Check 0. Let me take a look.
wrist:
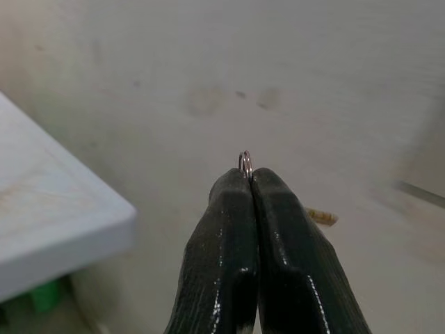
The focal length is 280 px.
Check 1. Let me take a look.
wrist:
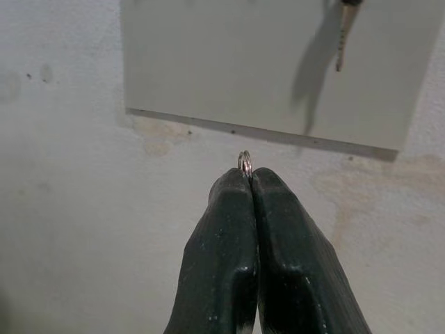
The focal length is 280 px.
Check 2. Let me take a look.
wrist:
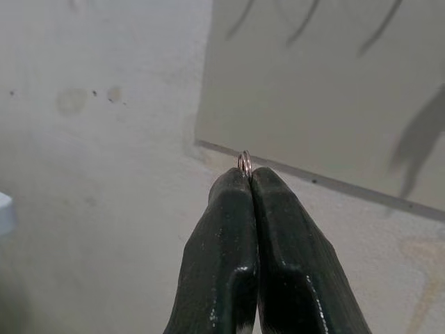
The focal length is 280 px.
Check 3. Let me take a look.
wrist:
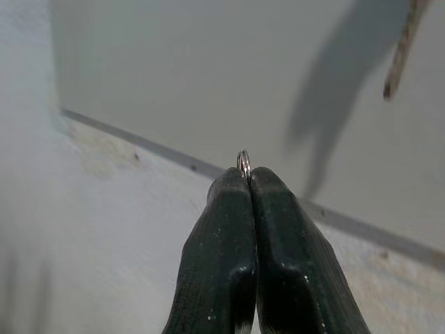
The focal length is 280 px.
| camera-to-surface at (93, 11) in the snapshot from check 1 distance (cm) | 31.8 |
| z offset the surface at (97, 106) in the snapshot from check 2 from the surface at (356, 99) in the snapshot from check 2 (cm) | 16.2 |
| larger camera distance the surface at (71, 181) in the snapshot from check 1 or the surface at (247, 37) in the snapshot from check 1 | surface at (71, 181) in the snapshot from check 1 |
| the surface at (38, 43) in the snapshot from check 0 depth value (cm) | 86.9 |
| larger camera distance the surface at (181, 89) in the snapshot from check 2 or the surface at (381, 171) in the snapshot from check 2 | surface at (181, 89) in the snapshot from check 2 |
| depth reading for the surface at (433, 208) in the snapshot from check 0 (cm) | 21.3 |
